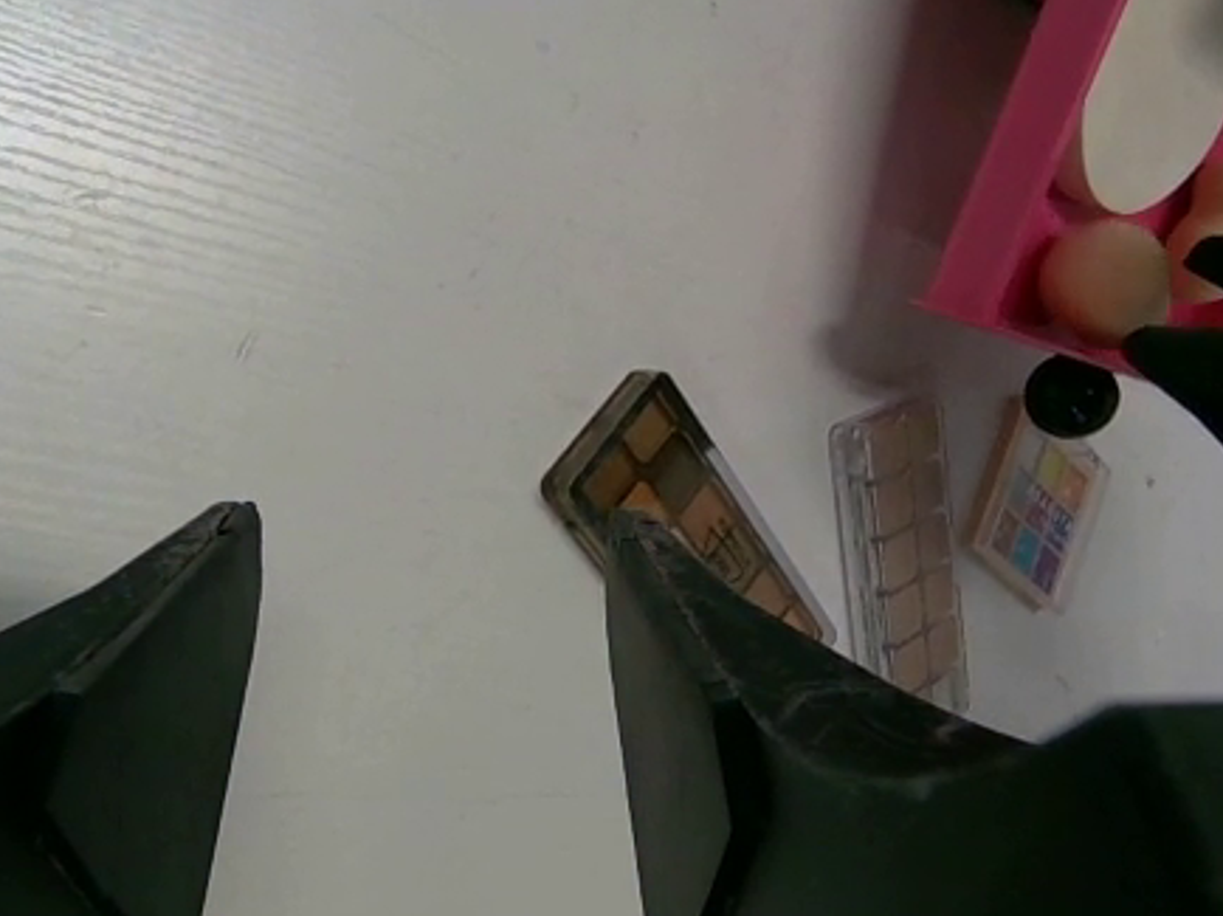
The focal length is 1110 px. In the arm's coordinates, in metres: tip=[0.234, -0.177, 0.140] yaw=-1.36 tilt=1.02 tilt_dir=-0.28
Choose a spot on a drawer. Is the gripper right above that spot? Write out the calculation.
Drawer: at (1044, 111)
Spot straight below the gripper: (112, 462)
Error right in the image ≈ 0.258 m
Error up in the image ≈ 0.100 m
Image right, in the arm's axes = (cos(yaw), sin(yaw)) = (cos(-1.36), sin(-1.36)) = (0.209, -0.978)
Image up, in the arm's axes = (-sin(yaw), cos(yaw)) = (0.978, 0.209)
Move = error right · image right + error up · image up = 0.258 · (0.209, -0.978) + 0.100 · (0.978, 0.209) = (0.152, -0.231) m
Goal = tip + move = (0.234, -0.177) + (0.152, -0.231) = (0.386, -0.408) m
Distance to move = √(0.152² + (-0.231)²) = 0.277 m
Lined up (within 0.02 m)? 0.277 ≥ 0.02, so no
